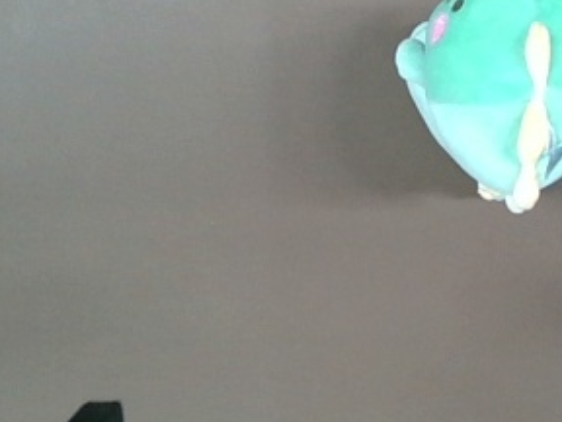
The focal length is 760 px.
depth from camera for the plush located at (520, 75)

34.5 cm

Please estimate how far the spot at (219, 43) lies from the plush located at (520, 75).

26.1 cm

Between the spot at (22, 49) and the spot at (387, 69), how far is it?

26.5 cm

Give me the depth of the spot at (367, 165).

54.8 cm

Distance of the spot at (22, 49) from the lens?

57.3 cm

